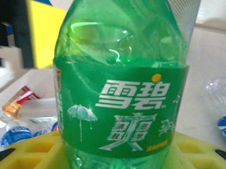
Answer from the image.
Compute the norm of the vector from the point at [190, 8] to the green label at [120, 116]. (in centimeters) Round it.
26 centimeters
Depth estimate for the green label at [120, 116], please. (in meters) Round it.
0.05 meters
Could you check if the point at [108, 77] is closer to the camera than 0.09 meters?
yes
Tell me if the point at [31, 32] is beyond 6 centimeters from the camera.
yes
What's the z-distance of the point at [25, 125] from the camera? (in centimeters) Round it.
38 centimeters
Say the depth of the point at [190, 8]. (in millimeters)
228 millimeters
